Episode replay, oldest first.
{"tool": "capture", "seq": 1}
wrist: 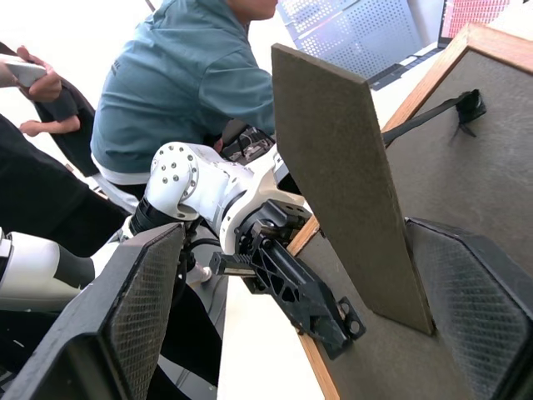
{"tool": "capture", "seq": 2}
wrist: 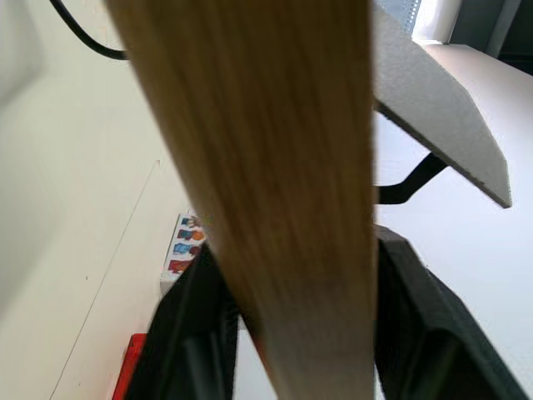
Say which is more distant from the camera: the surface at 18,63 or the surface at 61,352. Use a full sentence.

Of the pair the surface at 18,63 and the surface at 61,352, the one farther out is the surface at 61,352.

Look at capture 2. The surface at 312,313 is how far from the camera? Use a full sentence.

The camera is separated from the surface at 312,313 by 6.2 centimeters.

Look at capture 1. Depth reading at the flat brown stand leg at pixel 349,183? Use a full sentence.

Along the camera's viewing axis, the flat brown stand leg at pixel 349,183 is 11.2 centimeters out.

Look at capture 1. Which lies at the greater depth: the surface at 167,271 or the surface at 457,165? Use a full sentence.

When the surface at 167,271 and the surface at 457,165 are compared by camera distance, the farther is the surface at 457,165.

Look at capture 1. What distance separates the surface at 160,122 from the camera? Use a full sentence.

The surface at 160,122 sits 79.6 centimeters from the camera.

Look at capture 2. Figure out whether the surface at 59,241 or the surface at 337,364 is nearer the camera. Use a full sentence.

Looking at the surface at 337,364 and the surface at 59,241, what sits nearer the lens is the surface at 337,364.

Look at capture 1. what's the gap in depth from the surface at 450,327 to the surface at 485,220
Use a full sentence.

The additional distance from the camera to the surface at 485,220, beyond the surface at 450,327, is 6.8 centimeters.

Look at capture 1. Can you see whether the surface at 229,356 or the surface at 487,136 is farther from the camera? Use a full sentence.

Of the surface at 229,356 and the surface at 487,136, the one sitting further away is the surface at 229,356.

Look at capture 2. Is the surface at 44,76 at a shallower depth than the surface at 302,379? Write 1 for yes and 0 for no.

0

